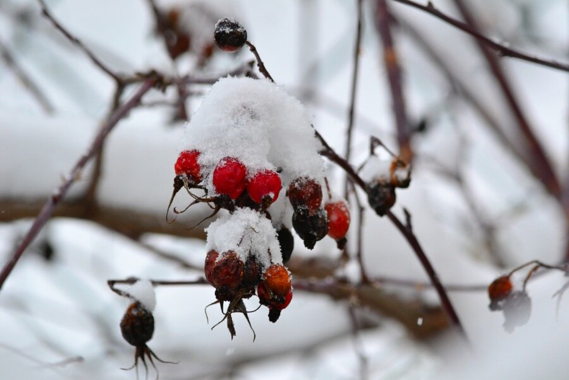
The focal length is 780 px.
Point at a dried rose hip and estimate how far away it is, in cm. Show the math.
Location: (139, 333)
Edges: (133, 303), (146, 373)
Apparent size = sqrt((146 - 133)**2 + (373 - 303)**2) = 71 px
Actual size ~ 2.0 cm
Distance = focal length * actual size / apparent size = 780 * 2.0 / 71 = 22.0 cm
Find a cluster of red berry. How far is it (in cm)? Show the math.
Location: (509, 303)
Edges: (495, 279), (523, 325)
Apparent size = sqrt((523 - 495)**2 + (325 - 279)**2) = 54 px
Actual size ~ 1.6 cm
Distance = focal length * actual size / apparent size = 780 * 1.6 / 54 = 23.1 cm
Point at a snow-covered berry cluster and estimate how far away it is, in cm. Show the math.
Location: (257, 189)
Edges: (244, 79), (270, 320)
Apparent size = sqrt((270 - 244)**2 + (320 - 79)**2) = 242 px
Actual size ~ 6.1 cm
Distance = focal length * actual size / apparent size = 780 * 6.1 / 242 = 19.7 cm
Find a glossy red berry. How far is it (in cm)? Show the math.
Location: (230, 177)
Edges: (228, 157), (232, 199)
Apparent size = sqrt((232 - 228)**2 + (199 - 157)**2) = 42 px
Actual size ~ 1.0 cm
Distance = focal length * actual size / apparent size = 780 * 1.0 / 42 = 18.6 cm
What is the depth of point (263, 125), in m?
0.200
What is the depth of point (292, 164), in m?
0.204
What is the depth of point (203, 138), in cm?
19.5
